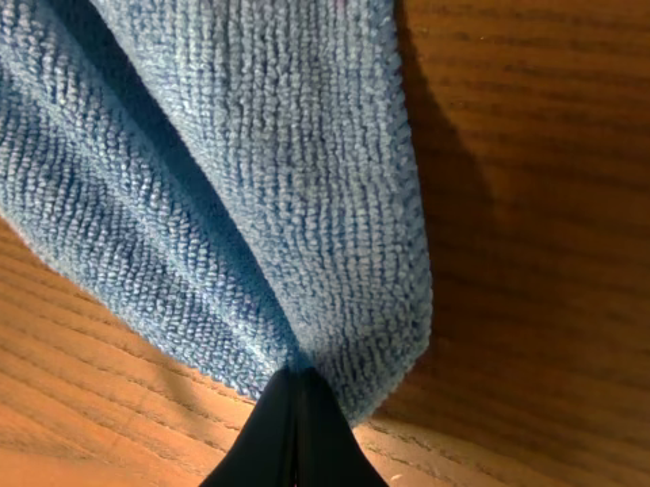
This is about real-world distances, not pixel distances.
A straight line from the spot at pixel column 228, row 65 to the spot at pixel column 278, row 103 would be 1 centimeter long.
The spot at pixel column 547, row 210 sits 8 centimeters from the camera.
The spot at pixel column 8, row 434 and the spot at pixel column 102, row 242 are 9 centimeters apart.
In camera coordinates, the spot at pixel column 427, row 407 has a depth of 9 centimeters.
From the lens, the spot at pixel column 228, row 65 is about 8 centimeters away.
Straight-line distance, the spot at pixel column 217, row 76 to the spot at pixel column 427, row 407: 8 centimeters.
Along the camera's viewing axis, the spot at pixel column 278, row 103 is 8 centimeters out.
